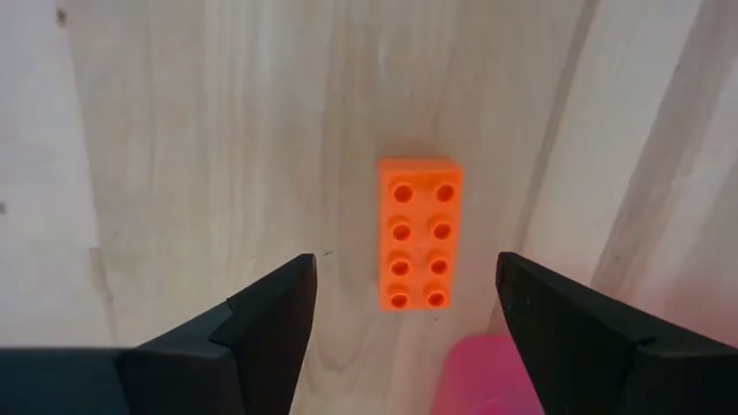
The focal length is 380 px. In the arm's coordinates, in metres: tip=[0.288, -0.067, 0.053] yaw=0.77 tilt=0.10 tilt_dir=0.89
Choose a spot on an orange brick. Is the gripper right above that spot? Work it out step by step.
Orange brick: at (420, 234)
Where the gripper would land: (388, 228)
Offset right in the image ≈ 0.013 m
Offset up in the image ≈ -0.003 m
Image right, in the arm's axes = (cos(yaw), sin(yaw)) = (cos(0.77), sin(0.77)) = (0.718, 0.696)
Image up, in the arm's axes = (-sin(yaw), cos(yaw)) = (-0.696, 0.718)
Move = offset right × image right + offset up × image up = 0.013 × (0.718, 0.696) + (-0.003) × (-0.696, 0.718) = (0.011, 0.007) m
New position = tip + move = (0.288, -0.067) + (0.011, 0.007) = (0.299, -0.060) m
Distance to move = √(0.011² + 0.007²) = 0.013 m
Lined up (within 0.02 m)? 0.013 < 0.02, so yes
